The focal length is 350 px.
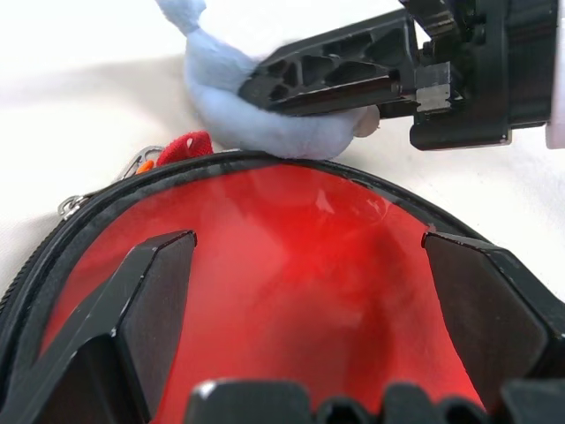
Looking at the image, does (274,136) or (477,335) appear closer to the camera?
(477,335)

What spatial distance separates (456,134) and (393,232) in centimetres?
4.4

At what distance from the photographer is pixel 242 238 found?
0.422 feet

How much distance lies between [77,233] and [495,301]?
11.5 cm

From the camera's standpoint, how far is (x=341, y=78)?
12.5 centimetres

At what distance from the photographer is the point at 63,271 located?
0.329 ft

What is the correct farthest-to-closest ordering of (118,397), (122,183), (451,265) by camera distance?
(122,183) > (451,265) > (118,397)

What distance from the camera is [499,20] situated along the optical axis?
10.2 centimetres

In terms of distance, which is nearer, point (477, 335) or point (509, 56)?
point (477, 335)

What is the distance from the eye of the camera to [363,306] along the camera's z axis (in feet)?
0.394

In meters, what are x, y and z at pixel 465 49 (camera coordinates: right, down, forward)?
(0.059, -0.052, 0.113)

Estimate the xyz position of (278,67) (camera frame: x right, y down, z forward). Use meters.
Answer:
(-0.002, -0.055, 0.135)

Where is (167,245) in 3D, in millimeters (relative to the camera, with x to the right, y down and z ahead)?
(-27, 8, 81)

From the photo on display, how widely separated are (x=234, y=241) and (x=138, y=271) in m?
0.060

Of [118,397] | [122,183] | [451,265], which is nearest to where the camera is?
[118,397]

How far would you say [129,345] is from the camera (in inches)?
2.38

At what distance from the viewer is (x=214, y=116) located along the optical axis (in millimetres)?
162

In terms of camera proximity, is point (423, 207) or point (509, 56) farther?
point (423, 207)

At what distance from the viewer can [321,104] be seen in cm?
13.7

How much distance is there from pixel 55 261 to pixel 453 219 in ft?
0.486

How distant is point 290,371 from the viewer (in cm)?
10.2

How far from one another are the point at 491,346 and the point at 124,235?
10.6cm
